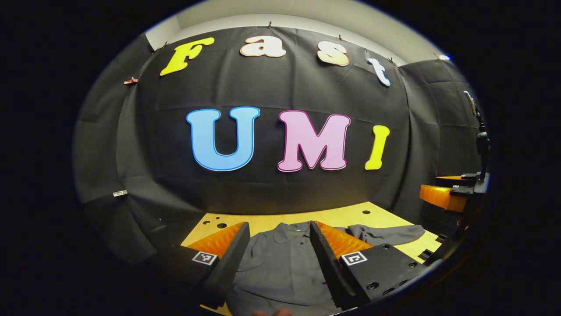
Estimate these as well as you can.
Q: Please tell me the depth of pixel (266, 267) as seen from the camera. Tell me briefly.
A: Maybe 351 mm.
Q: Calculate the distance from pixel (282, 255) to pixel (306, 69). Tell me briefly.
A: It comes to 929 mm.
Q: Let me check the distance from pixel (173, 104) to pixel (295, 238). Tell me briefly.
A: About 916 mm.
Q: From the camera, how far is pixel (309, 108)? Tell me briefly.
A: Maybe 590 mm.
